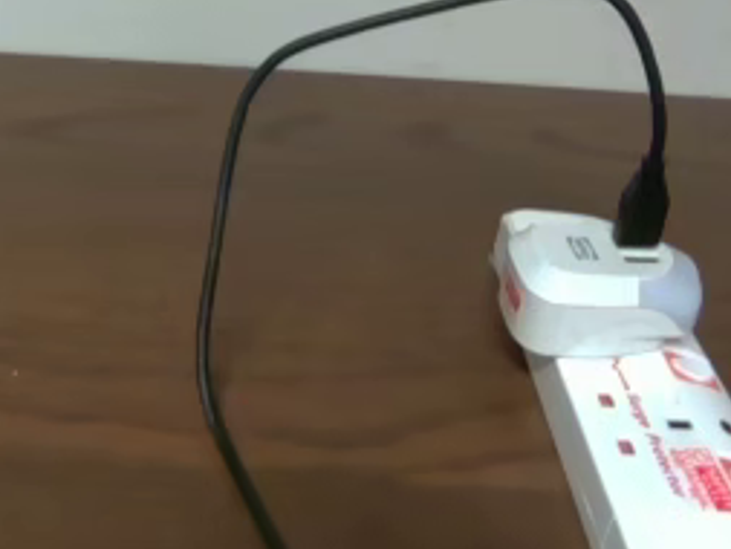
depth to point (319, 351) - 38.1 cm.
estimated depth of point (599, 307) - 34.2 cm.
range point (674, 290) to point (527, 417) - 7.1 cm.
point (131, 206) z-depth - 45.3 cm.
how much farther point (200, 65) is than point (527, 417) - 23.8 cm.
